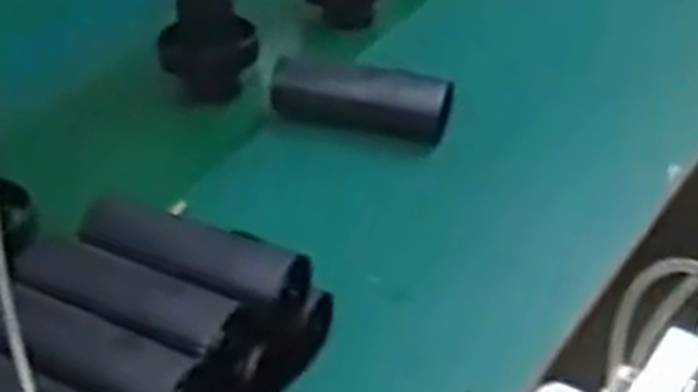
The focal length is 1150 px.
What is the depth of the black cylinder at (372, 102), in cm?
105.9
